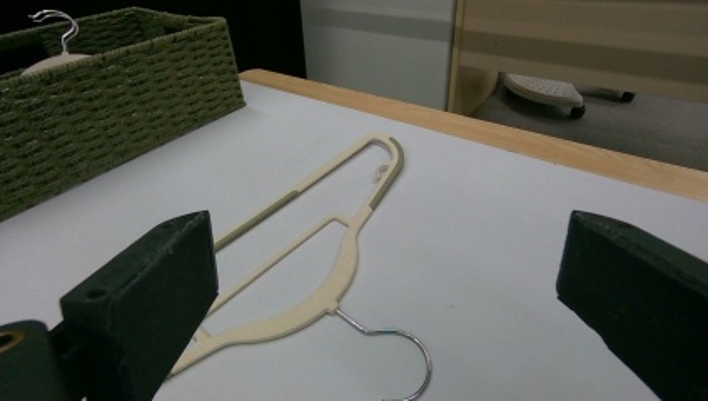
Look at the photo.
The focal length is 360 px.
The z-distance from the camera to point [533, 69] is 1304mm.
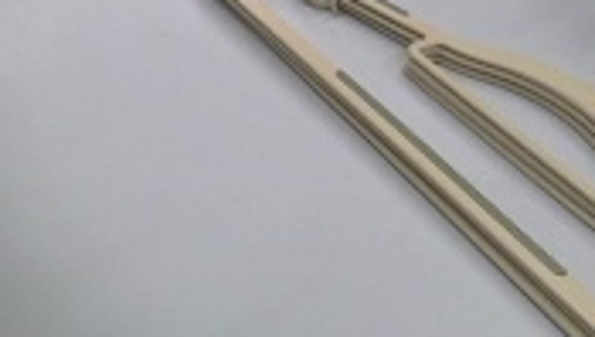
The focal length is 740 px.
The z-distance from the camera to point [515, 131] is 392mm.
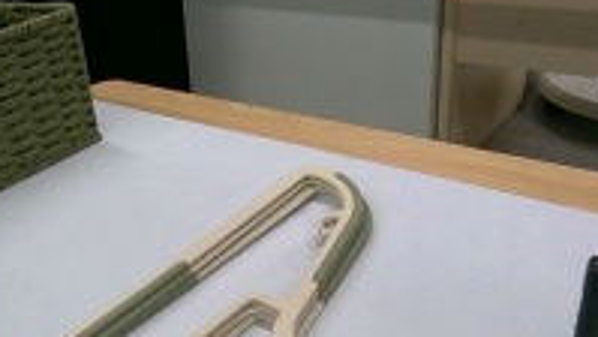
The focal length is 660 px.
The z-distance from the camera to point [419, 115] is 1663mm.
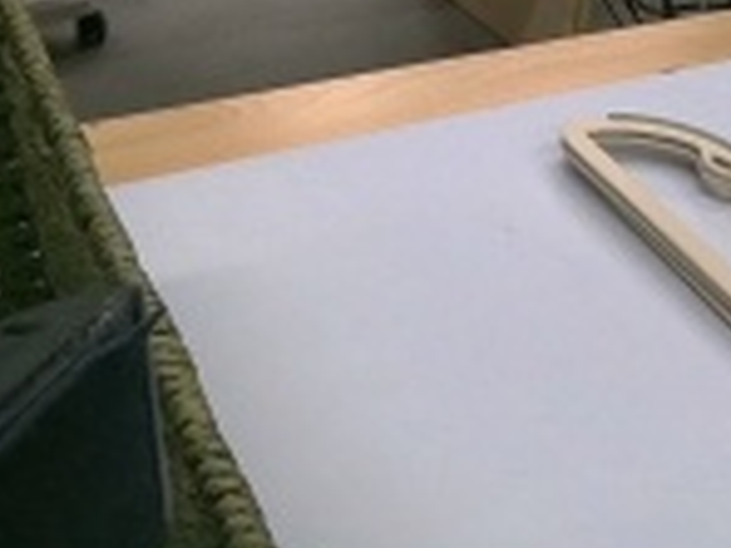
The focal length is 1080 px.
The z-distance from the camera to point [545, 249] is 436mm.
